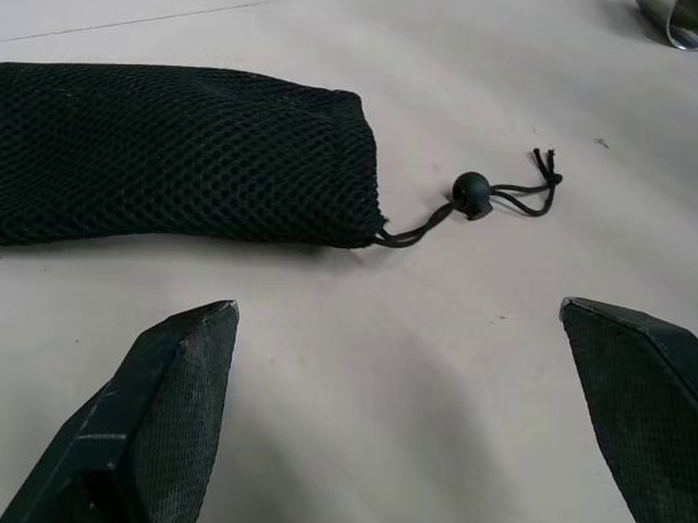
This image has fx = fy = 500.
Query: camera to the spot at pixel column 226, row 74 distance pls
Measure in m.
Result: Around 0.19 meters
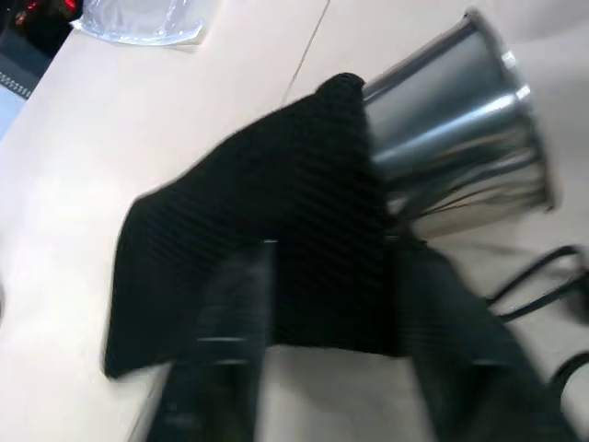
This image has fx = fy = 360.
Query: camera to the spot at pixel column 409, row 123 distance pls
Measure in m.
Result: Around 0.09 meters
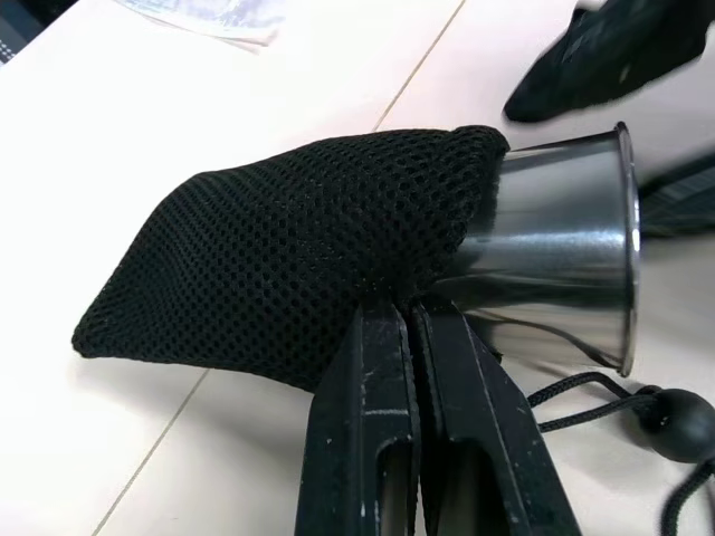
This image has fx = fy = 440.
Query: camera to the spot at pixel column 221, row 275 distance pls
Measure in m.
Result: Around 0.13 meters
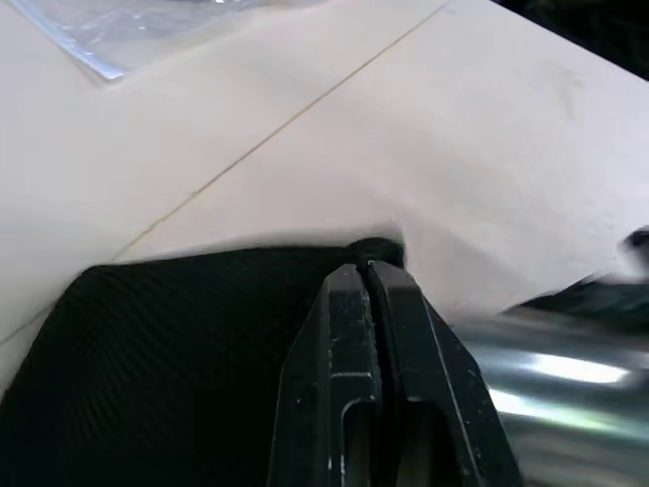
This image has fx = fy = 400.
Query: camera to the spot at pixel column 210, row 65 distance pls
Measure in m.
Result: Around 0.31 meters
